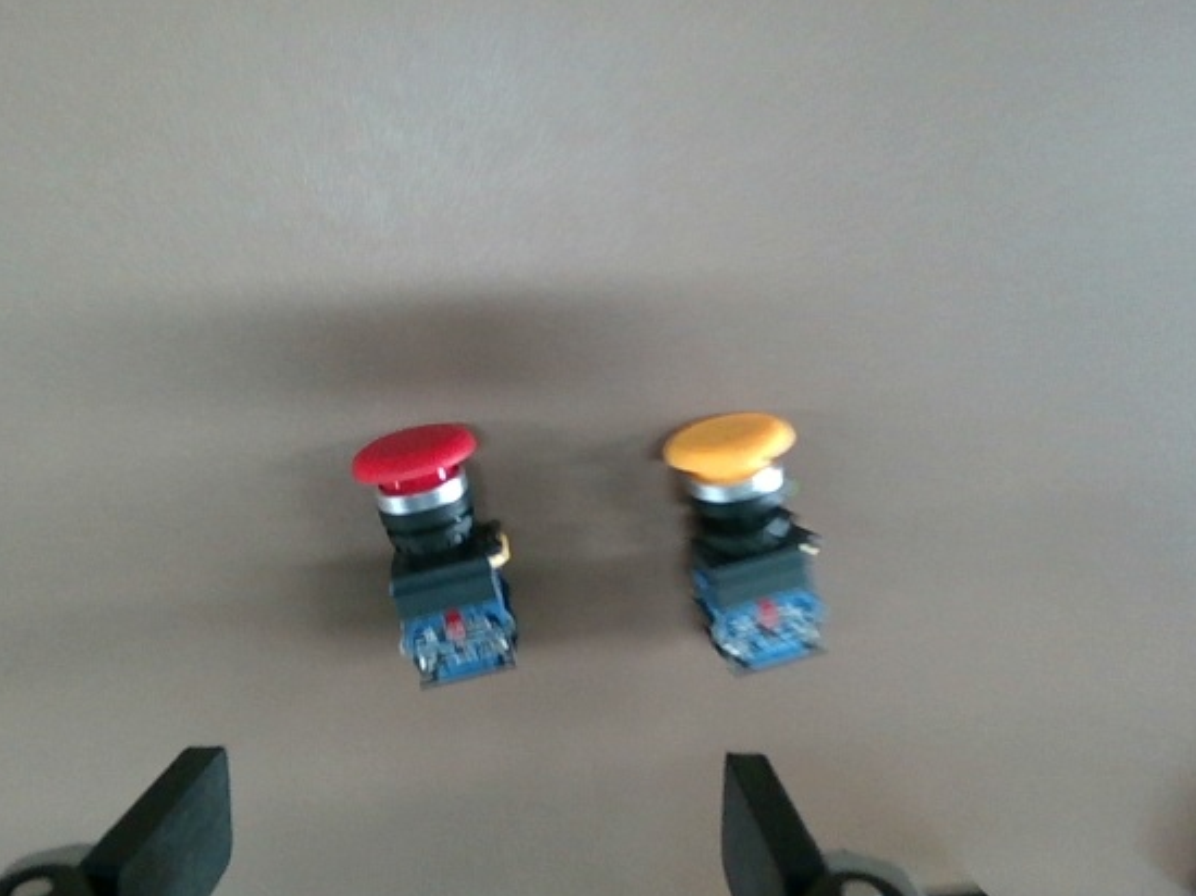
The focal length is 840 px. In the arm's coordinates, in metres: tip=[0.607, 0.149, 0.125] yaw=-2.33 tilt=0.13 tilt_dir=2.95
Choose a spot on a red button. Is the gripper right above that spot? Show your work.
Red button: pixel (431, 553)
Spot straight below the gripper: (479, 587)
Offset right in the image: about -0.014 m
Offset up in the image: about 0.010 m
Image right, in the arm's axes = (cos(yaw), sin(yaw)) = (cos(-2.33), sin(-2.33)) = (-0.688, -0.725)
Image up, in the arm's axes = (-sin(yaw), cos(yaw)) = (0.725, -0.688)
Move = offset right * image right + offset up * image up = -0.014 * (-0.688, -0.725) + 0.010 * (0.725, -0.688) = (0.017, 0.003) m
Target = tip + move = (0.607, 0.149) + (0.017, 0.003) = (0.624, 0.152) m
Distance to move = sqrt(0.017^2 + 0.003^2) = 0.017 m
Lined up (within 0.02 m)? 0.017 < 0.02, so yes
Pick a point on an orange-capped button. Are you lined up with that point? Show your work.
Orange-capped button: pixel (749, 542)
Spot straight below the gripper: (479, 587)
Offset right in the image: about 0.087 m
Offset up in the image: about 0.010 m
Image right, in the arm's axes = (cos(yaw), sin(yaw)) = (cos(-2.33), sin(-2.33)) = (-0.688, -0.725)
Image up, in the arm's axes = (-sin(yaw), cos(yaw)) = (0.725, -0.688)
Move = offset right * image right + offset up * image up = 0.087 * (-0.688, -0.725) + 0.010 * (0.725, -0.688) = (-0.053, -0.070) m
Target = tip + move = (0.607, 0.149) + (-0.053, -0.070) = (0.554, 0.079) m
Distance to move = sqrt((-0.053)^2 + (-0.070)^2) = 0.088 m
Lined up (within 0.02 m)? 0.088 >= 0.02, so no
